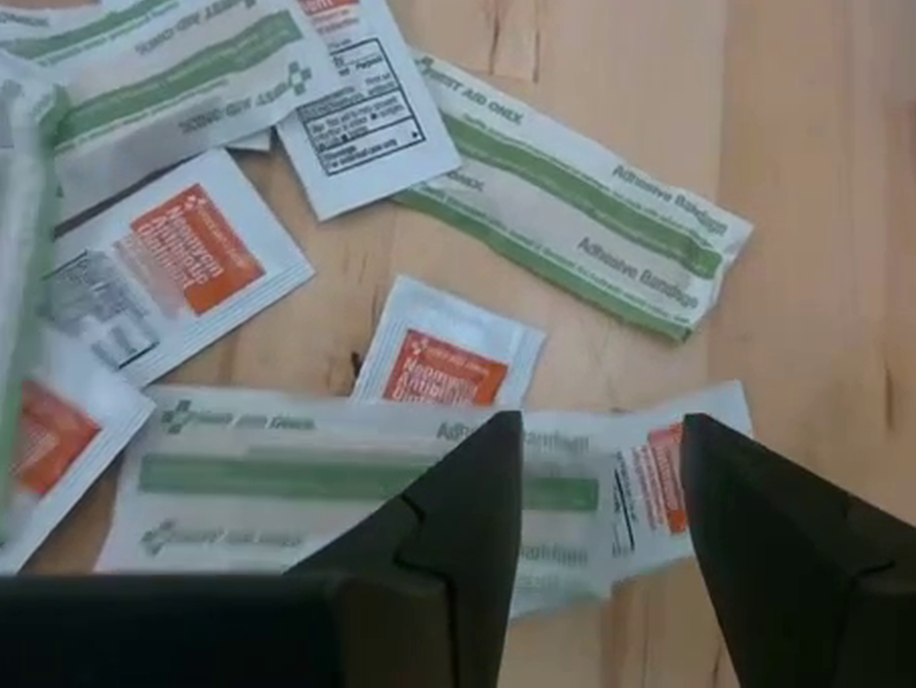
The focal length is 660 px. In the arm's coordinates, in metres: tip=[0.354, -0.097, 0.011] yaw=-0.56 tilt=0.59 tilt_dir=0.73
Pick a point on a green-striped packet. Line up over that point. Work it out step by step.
Green-striped packet: pixel (613, 233)
Where the gripper would land: (568, 441)
Error right in the picture ~ 0.010 m
Error up in the picture ~ 0.045 m
Picture right, in the arm's axes = (cos(yaw), sin(yaw)) = (cos(-0.56), sin(-0.56)) = (0.847, -0.531)
Picture up, in the arm's axes = (-sin(yaw), cos(yaw)) = (0.531, 0.847)
Move = error right * picture right + error up * picture up = 0.010 * (0.847, -0.531) + 0.045 * (0.531, 0.847) = (0.032, 0.033) m
Goal = tip + move = (0.354, -0.097) + (0.032, 0.033) = (0.386, -0.064) m
Length of the move = sqrt(0.032**2 + 0.033**2) = 0.046 m
Lined up already (within 0.02 m)? 0.046 >= 0.02, so no
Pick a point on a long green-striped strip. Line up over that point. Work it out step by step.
Long green-striped strip: pixel (488, 148)
Where the gripper would land: (568, 441)
Error right in the picture ~ -0.018 m
Error up in the picture ~ 0.063 m
Picture right, in the arm's axes = (cos(yaw), sin(yaw)) = (cos(-0.56), sin(-0.56)) = (0.847, -0.531)
Picture up, in the arm's axes = (-sin(yaw), cos(yaw)) = (0.531, 0.847)
Move = error right * picture right + error up * picture up = -0.018 * (0.847, -0.531) + 0.063 * (0.531, 0.847) = (0.018, 0.063) m
Goal = tip + move = (0.354, -0.097) + (0.018, 0.063) = (0.372, -0.034) m
Length of the move = sqrt(0.018**2 + 0.063**2) = 0.066 m
Lined up already (within 0.02 m)? 0.066 >= 0.02, so no
